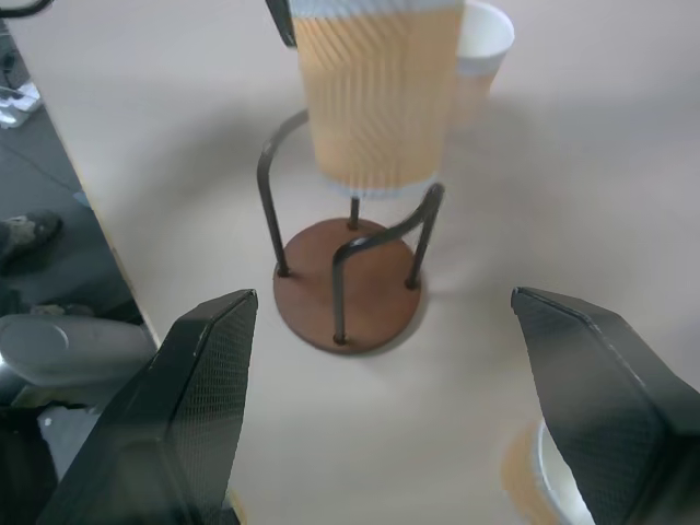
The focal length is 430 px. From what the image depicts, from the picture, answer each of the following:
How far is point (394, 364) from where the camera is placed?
287 mm

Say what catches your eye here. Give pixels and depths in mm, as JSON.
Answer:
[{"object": "held cup", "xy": [377, 94], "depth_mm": 154}]

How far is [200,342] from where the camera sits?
0.07m

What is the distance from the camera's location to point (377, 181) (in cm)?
18.1

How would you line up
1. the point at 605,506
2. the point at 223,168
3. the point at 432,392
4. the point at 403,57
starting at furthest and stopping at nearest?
the point at 223,168
the point at 432,392
the point at 403,57
the point at 605,506

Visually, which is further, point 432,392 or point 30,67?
point 30,67

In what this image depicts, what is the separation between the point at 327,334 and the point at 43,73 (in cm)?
38.0

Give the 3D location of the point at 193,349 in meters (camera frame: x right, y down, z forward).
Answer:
(-0.024, 0.014, 0.070)

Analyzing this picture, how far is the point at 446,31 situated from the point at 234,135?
0.890ft

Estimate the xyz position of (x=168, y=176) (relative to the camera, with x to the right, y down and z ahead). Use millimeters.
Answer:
(-146, -72, 360)

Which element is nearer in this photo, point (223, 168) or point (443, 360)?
point (443, 360)

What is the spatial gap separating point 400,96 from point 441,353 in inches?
7.37

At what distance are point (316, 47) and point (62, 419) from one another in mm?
455

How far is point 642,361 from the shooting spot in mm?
66

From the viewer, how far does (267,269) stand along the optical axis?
0.32m

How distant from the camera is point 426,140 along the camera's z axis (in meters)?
0.17

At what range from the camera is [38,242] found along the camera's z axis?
1.15 metres

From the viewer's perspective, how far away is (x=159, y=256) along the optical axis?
326 mm
